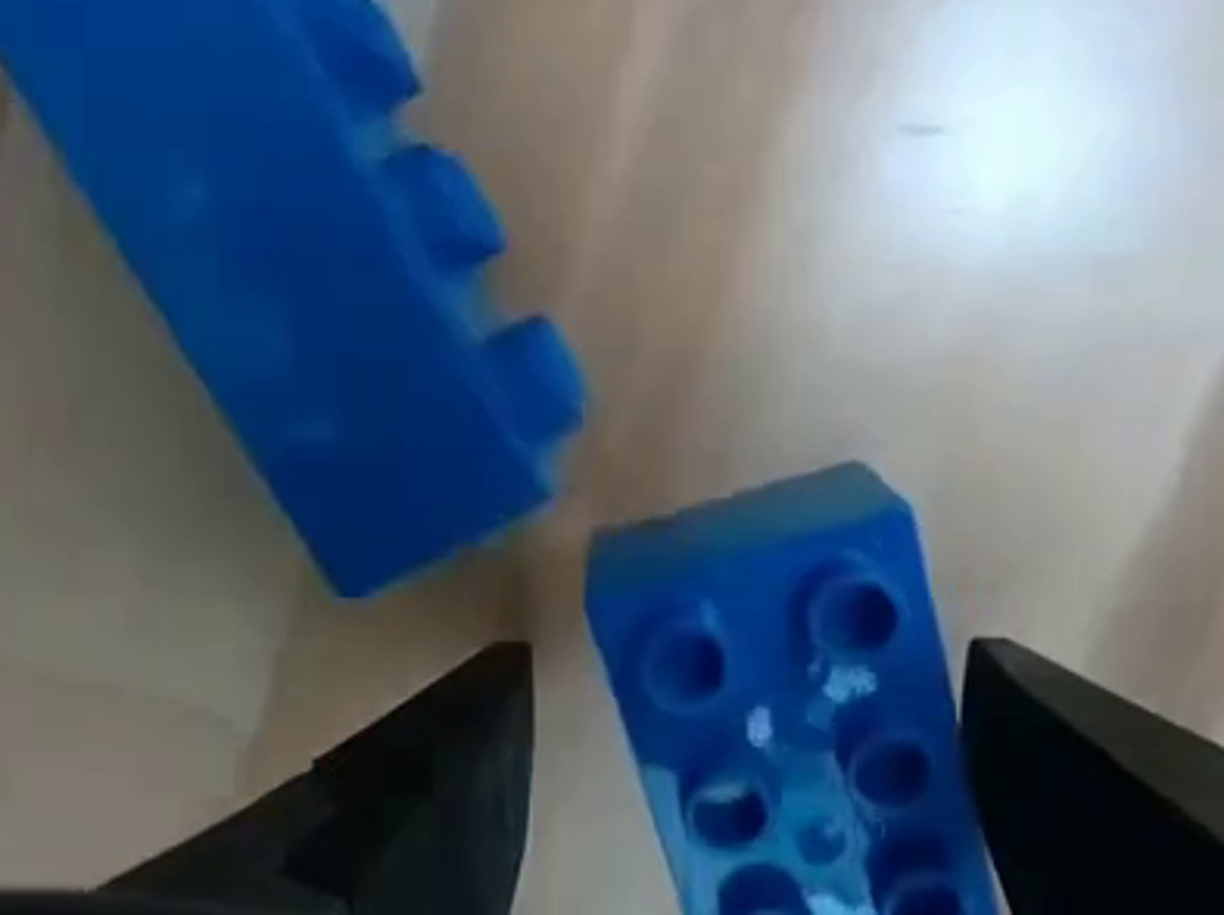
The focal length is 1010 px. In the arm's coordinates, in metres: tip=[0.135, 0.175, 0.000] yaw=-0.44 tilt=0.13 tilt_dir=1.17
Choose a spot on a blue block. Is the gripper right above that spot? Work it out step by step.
Blue block: pixel (805, 764)
Spot straight below the gripper: (742, 688)
Error right in the picture ~ 0.006 m
Error up in the picture ~ -0.004 m
Picture right, in the arm's axes = (cos(yaw), sin(yaw)) = (cos(-0.44), sin(-0.44)) = (0.905, -0.426)
Picture up, in the arm's axes = (-sin(yaw), cos(yaw)) = (0.426, 0.905)
Move = error right * picture right + error up * picture up = 0.006 * (0.905, -0.426) + (-0.004) * (0.426, 0.905) = (0.004, -0.006) m
New position = tip + move = (0.135, 0.175) + (0.004, -0.006) = (0.139, 0.169) m
Length of the move = sqrt(0.004**2 + (-0.006)**2) = 0.007 m
Lined up (within 0.02 m)? 0.007 < 0.02, so yes
